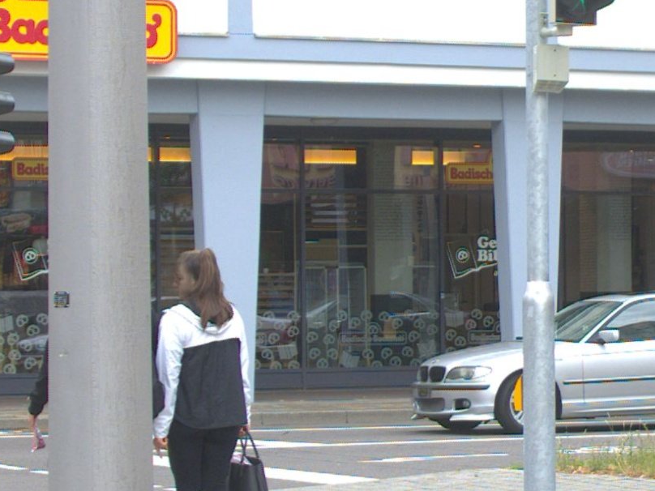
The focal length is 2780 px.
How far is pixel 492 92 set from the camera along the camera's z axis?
1327 inches

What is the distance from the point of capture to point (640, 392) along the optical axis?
27.5 metres

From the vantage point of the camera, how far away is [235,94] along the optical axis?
3249 centimetres

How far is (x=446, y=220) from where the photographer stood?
4356cm

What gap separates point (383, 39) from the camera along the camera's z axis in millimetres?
32620

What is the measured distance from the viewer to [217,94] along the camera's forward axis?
106 feet

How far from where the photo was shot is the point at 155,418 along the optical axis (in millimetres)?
12382

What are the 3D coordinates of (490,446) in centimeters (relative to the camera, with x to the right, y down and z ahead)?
(147, 181, 2508)

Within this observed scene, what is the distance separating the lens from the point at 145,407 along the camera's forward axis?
40.7 feet

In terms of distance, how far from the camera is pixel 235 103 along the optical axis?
32497 mm
